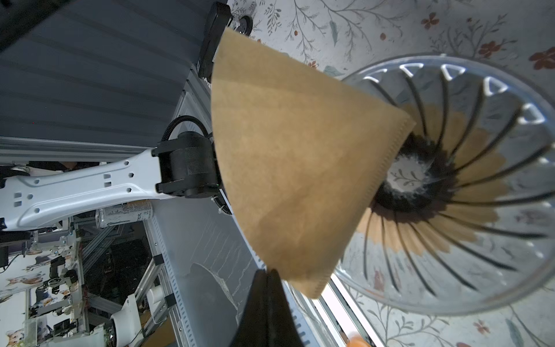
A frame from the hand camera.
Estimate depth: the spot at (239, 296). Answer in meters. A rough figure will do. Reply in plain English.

It's 0.39m away.

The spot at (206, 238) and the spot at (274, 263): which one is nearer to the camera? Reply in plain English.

Should be the spot at (274, 263).

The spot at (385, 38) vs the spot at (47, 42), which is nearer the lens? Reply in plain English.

The spot at (385, 38), it seems.

